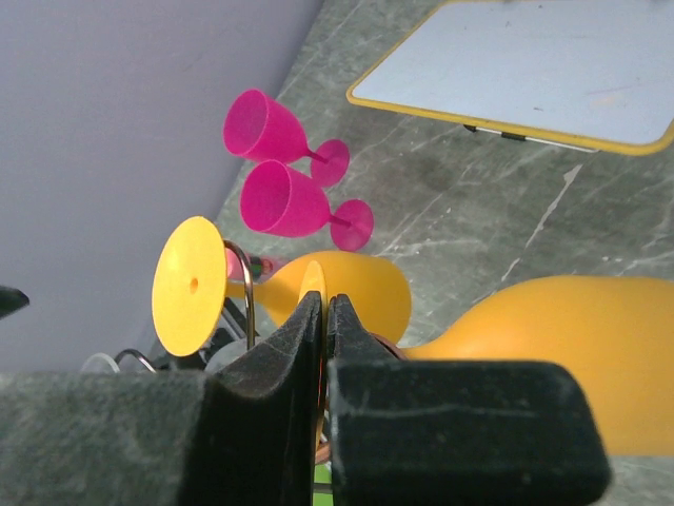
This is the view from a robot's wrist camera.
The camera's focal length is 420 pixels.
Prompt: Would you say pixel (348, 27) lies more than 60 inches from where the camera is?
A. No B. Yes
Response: A.

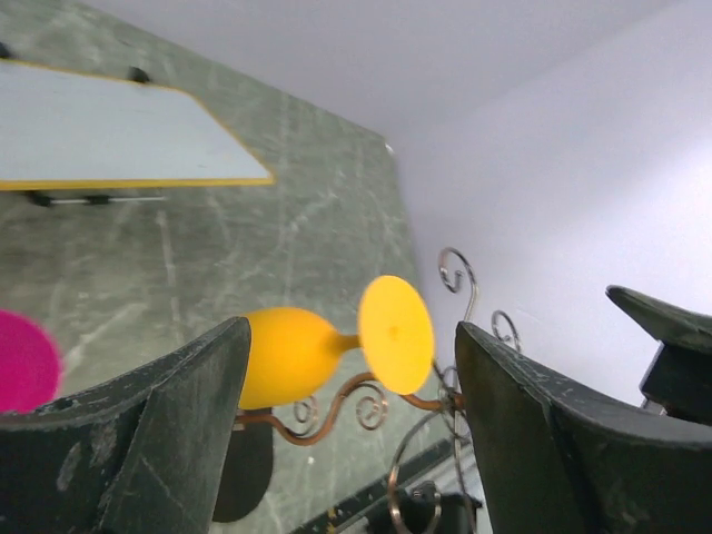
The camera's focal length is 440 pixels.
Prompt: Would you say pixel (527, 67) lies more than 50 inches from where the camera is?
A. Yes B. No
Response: B.

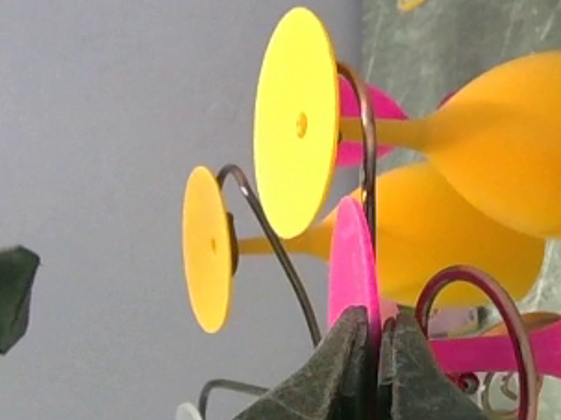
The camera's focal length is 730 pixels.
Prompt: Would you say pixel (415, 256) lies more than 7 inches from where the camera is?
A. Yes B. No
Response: A.

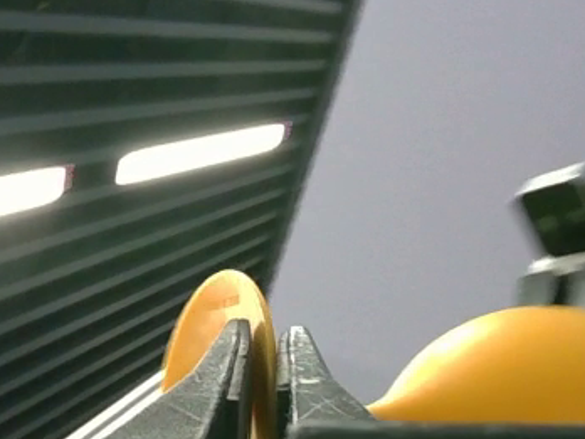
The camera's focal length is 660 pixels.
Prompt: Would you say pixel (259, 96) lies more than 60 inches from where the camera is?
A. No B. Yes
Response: B.

